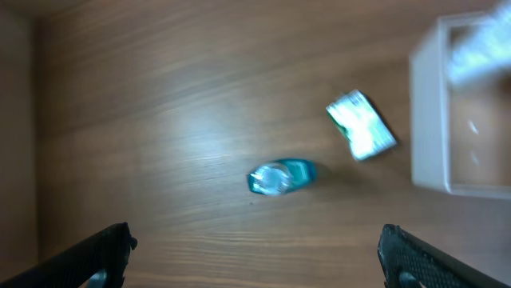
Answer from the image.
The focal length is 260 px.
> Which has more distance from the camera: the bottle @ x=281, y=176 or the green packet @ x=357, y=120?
the green packet
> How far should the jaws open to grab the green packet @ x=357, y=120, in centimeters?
5.3 cm
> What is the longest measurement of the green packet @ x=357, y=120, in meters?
0.094 m
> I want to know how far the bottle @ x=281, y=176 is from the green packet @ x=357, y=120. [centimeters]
18.0 cm
